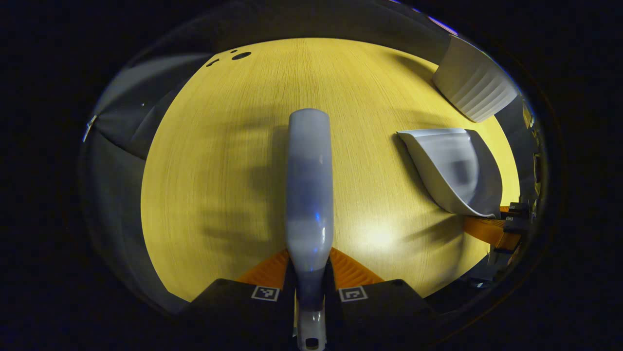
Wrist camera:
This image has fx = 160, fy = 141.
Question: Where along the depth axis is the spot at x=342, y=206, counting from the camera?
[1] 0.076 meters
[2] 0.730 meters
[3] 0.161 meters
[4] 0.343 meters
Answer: [3] 0.161 meters

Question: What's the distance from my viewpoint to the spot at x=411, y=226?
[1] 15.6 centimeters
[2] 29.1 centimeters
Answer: [1] 15.6 centimeters

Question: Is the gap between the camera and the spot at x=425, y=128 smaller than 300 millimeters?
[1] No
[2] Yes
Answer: [2] Yes

